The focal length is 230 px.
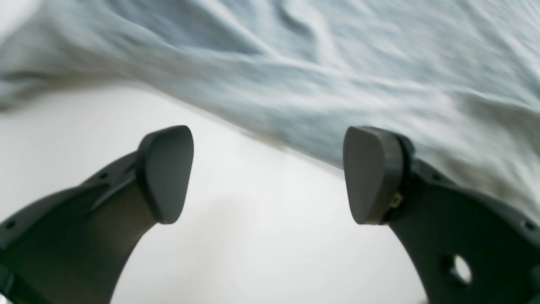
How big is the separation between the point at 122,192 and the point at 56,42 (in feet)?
0.654

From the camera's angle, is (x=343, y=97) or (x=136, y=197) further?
(x=343, y=97)

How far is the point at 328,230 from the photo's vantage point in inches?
6.95

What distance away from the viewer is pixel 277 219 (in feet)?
0.588

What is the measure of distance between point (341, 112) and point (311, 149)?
1.51 inches

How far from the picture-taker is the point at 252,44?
0.625 ft

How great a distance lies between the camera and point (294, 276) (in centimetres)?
17.3

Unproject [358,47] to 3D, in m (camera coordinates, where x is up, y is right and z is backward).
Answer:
(0.087, 0.068, -0.186)

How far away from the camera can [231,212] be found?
18.3 centimetres

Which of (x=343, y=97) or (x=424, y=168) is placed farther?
(x=343, y=97)

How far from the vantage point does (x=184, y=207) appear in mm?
185

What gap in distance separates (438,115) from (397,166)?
145mm

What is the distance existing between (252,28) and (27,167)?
0.228 metres

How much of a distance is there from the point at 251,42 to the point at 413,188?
170mm

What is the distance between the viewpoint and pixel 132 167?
0.075m

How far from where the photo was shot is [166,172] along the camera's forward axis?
83mm

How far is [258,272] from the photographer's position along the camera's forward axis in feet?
0.570

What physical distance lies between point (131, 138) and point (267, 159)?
0.376 ft

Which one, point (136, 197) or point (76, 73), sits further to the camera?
point (76, 73)

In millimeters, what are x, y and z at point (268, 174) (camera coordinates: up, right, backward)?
(-16, -5, -184)

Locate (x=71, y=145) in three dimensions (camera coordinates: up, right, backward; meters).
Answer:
(0.008, -0.172, -0.193)
